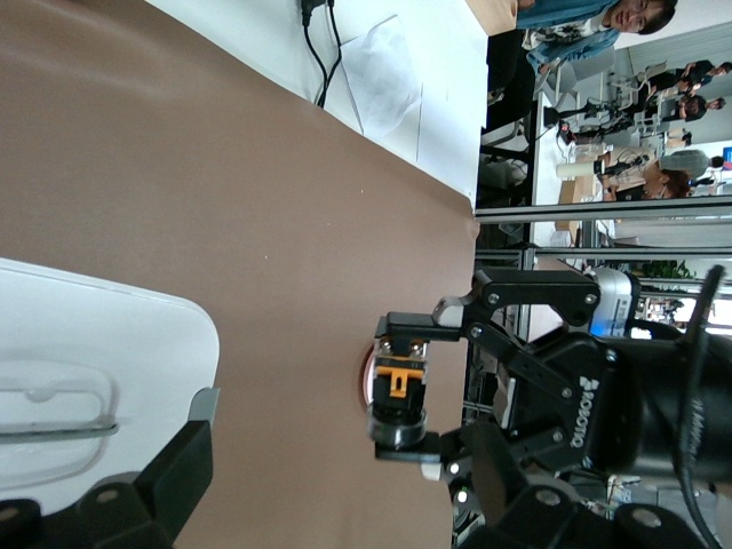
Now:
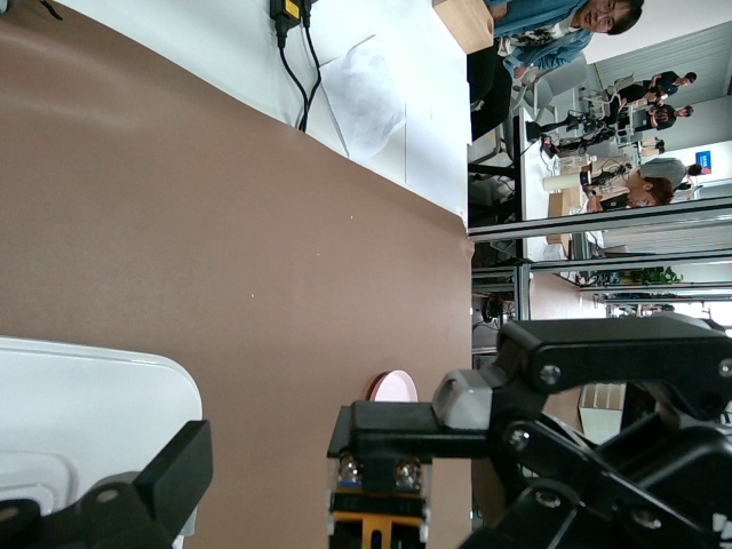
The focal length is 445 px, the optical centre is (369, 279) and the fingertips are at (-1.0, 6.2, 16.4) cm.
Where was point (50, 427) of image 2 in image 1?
[99, 348]
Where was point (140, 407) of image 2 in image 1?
[170, 340]
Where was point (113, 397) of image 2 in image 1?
[149, 329]
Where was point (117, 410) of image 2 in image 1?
[151, 340]
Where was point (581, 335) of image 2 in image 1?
[515, 279]
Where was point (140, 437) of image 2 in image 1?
[170, 364]
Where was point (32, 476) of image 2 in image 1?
[85, 384]
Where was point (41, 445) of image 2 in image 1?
[91, 361]
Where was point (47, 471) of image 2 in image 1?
[96, 382]
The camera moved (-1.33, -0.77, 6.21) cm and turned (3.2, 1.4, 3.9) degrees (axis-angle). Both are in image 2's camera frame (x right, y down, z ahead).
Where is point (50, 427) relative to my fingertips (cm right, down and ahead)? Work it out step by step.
In image 1: (99, 348)
Lens distortion: small
Corrected for the turn = (99, 348) rotated by (-3.2, -1.4, -3.9) degrees = (87, 394)
Shift in x = 87 − 50 = 37 px
Pixels from centre = 87 − 369 = -282 px
Depth = (focal length × move right − pixels from centre × move ahead) ÷ shift = (445 × (-1.33) − (-282) × 6.21) ÷ 37 = (-591.85 − (-1751.22)) ÷ 37 = 1159.37 ÷ 37 = 31.3 cm
Right of the camera ≈ -22.7 cm
Down from the camera ≈ 10.6 cm
Offset = (right, down, depth) − fingertips = (-22.7, 10.6, 31.3) − (-1.0, 6.2, 16.4) = (-21.7, 4.4, 14.9) cm
Would closing now pinch that exact spot? no
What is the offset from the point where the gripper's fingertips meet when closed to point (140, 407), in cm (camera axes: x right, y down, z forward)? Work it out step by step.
In image 1: (170, 340)
Lens distortion: small
Corrected for the turn = (170, 340) rotated by (-3.2, -1.4, -3.9) degrees = (160, 380)
Shift in y = 380 − 407 = -27 px
Pixels from centre = 380 − 279 = 101 px
Depth = (focal length × move down − pixels from centre × move ahead) ÷ shift = (445 × (-0.77) − 101 × 6.21) ÷ (-27) = (-342.65 − 627.21) ÷ (-27) = -969.86 ÷ (-27) = 35.9 cm
Right of the camera ≈ -18.7 cm
Down from the camera ≈ 10.5 cm
Offset = (right, down, depth) − fingertips = (-18.7, 10.5, 35.9) − (-1.0, 6.2, 16.4) = (-17.7, 4.3, 19.5) cm
Would closing now pinch that exact spot? no
